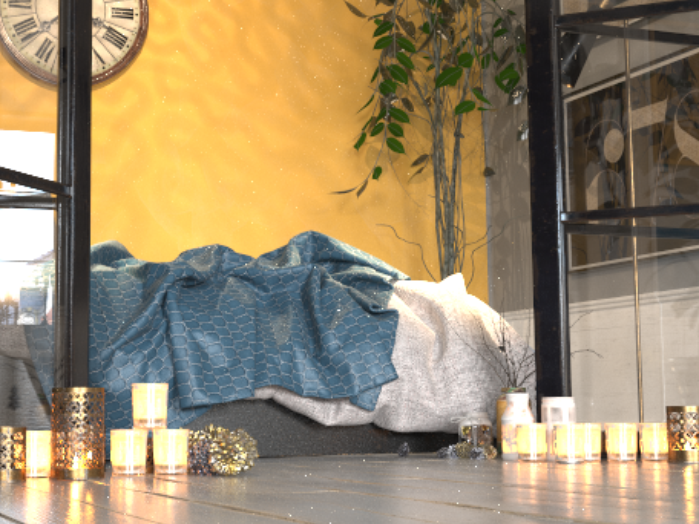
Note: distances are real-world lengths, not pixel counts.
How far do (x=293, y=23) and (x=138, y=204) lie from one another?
46.7 inches

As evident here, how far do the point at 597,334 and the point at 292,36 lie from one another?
10.4 ft

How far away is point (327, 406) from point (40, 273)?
44.7 inches

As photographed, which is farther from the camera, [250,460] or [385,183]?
[385,183]

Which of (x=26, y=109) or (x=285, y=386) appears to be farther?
(x=285, y=386)

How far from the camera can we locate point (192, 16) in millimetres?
6269

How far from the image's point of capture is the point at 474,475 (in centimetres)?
283

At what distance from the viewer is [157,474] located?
114 inches

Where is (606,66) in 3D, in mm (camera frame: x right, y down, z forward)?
(703, -537, 3766)

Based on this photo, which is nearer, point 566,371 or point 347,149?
point 566,371

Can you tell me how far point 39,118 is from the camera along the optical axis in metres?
3.09

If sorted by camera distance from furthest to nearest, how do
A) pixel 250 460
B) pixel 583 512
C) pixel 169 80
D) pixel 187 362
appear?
pixel 169 80 > pixel 187 362 > pixel 250 460 > pixel 583 512

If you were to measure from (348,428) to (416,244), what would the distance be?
2.68 meters

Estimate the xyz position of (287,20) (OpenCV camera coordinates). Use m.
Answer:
(-0.30, -1.15, 6.47)

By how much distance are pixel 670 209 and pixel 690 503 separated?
5.75 feet

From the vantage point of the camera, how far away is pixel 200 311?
3828 millimetres

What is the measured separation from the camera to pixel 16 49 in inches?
119

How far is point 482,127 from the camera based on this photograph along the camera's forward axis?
6845 millimetres

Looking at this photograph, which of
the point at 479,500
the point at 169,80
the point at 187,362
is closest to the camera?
the point at 479,500

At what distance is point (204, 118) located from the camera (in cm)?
624

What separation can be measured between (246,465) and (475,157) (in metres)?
4.10

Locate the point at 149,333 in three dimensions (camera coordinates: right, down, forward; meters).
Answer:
(-0.55, 0.20, 3.73)

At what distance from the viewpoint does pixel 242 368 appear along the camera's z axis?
375 cm
